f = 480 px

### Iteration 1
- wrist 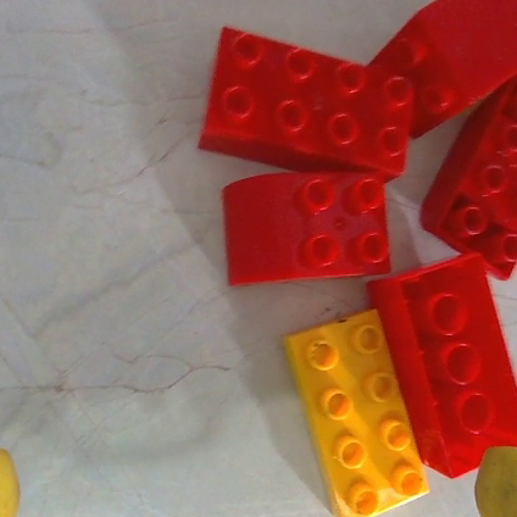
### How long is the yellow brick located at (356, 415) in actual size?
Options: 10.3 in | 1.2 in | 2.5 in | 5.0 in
2.5 in

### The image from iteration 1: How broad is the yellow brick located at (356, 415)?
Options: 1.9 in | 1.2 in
1.2 in

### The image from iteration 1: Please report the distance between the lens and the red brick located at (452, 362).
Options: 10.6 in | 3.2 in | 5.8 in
5.8 in


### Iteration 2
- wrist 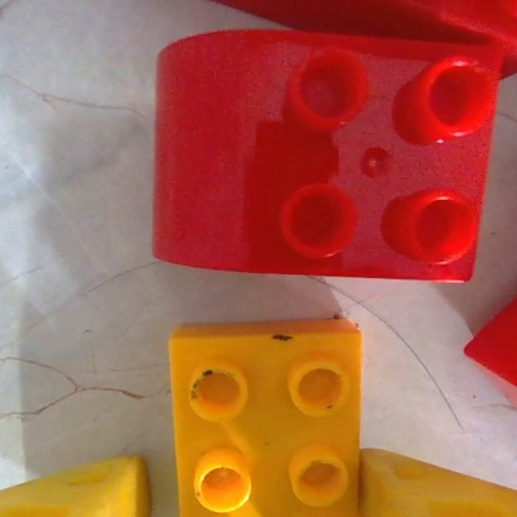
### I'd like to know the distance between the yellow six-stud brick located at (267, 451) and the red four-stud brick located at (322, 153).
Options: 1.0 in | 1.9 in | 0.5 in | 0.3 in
1.9 in

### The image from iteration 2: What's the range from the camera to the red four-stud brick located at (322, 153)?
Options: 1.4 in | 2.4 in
2.4 in

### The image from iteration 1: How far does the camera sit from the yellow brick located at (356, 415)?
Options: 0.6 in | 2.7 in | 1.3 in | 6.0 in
6.0 in

